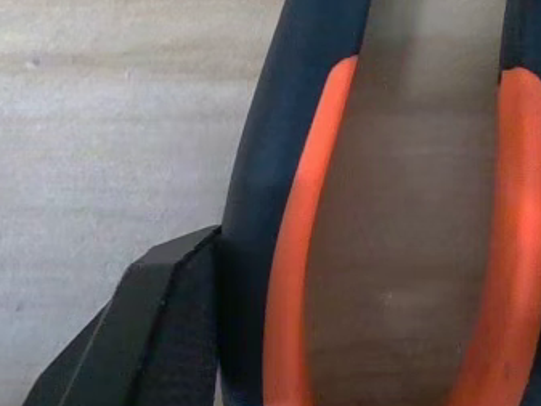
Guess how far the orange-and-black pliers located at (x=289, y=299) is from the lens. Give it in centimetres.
Depth: 9.2 cm.
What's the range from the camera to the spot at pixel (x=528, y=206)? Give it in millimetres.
I'd say 86 mm.
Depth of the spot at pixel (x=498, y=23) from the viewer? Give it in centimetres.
It's 10.4 cm away.
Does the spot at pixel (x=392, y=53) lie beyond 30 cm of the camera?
No
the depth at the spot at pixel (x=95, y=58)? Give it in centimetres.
Approximately 11.3 cm.
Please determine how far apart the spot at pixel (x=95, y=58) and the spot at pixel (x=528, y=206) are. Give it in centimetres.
They're about 7.6 cm apart.
